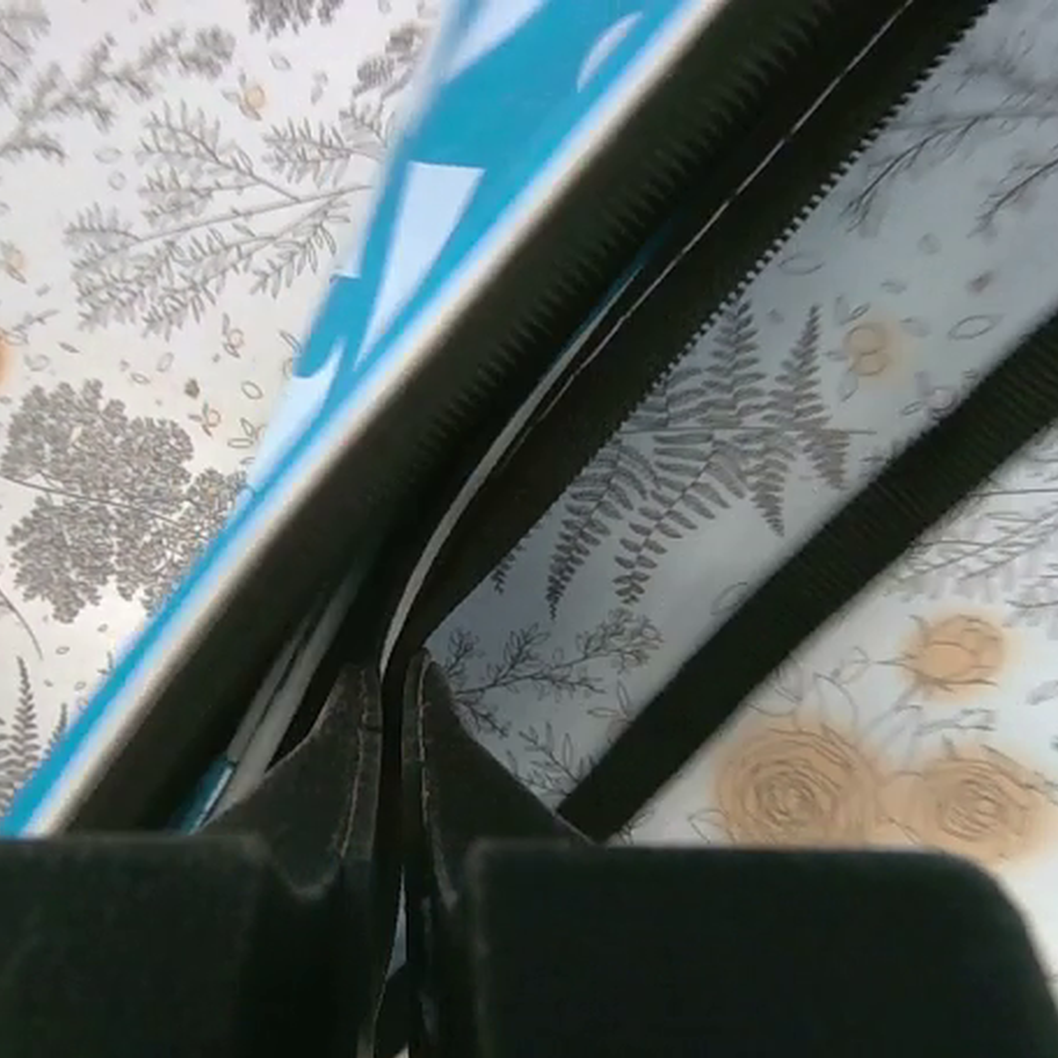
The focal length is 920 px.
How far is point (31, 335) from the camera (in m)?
0.35
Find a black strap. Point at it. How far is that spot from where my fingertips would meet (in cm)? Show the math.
Where the fingertips would meet: pixel (395, 684), depth ≈ 14.9 cm
Black strap: pixel (868, 534), depth ≈ 23.7 cm
Ahead = object depth - fingertip depth = 23.7 - 14.9 = 8.8 cm
Right of the fingertips ≈ 12.3 cm
Down from the fingertips ≈ -2.8 cm
Total distance = √(ahead² + right² + down²) = √(8.8² + 12.3² + (-2.8)²) = 15.4 cm
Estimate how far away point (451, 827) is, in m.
0.08
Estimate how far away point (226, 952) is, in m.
0.03
